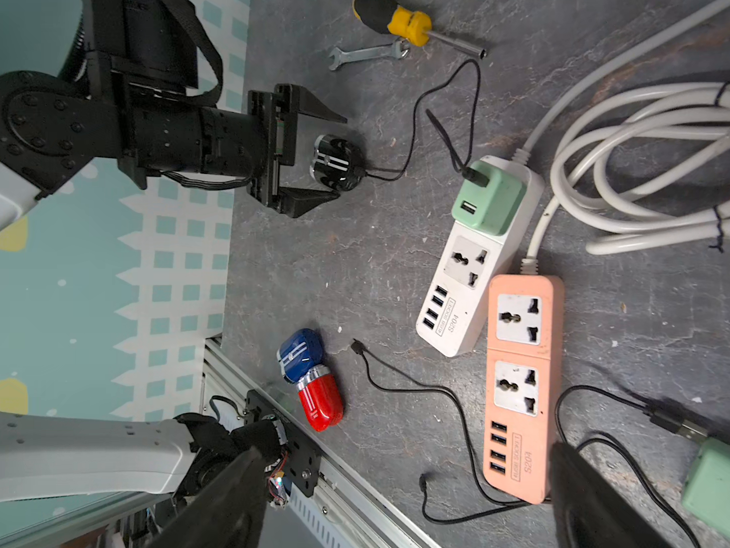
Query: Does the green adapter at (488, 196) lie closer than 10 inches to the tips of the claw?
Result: yes
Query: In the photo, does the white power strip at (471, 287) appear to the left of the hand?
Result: no
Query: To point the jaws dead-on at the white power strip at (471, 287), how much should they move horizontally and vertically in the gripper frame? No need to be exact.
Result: right 6 centimetres; down 4 centimetres
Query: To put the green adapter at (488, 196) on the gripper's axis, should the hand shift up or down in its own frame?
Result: up
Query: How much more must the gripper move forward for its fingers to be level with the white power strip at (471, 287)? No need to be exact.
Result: approx. 19 centimetres
